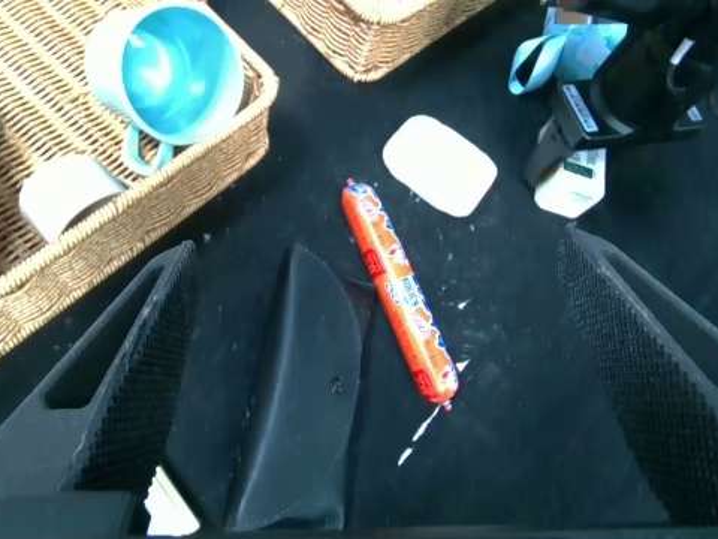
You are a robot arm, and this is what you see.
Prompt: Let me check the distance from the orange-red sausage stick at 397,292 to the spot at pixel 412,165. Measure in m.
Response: approx 0.121m

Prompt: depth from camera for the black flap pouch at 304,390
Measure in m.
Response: It's 0.279m away.

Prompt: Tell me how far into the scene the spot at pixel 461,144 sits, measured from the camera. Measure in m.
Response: The spot at pixel 461,144 sits about 0.406m away.

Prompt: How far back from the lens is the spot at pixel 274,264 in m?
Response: About 0.341m from the camera.

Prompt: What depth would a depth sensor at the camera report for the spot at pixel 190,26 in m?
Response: Roughly 0.278m from the viewpoint.

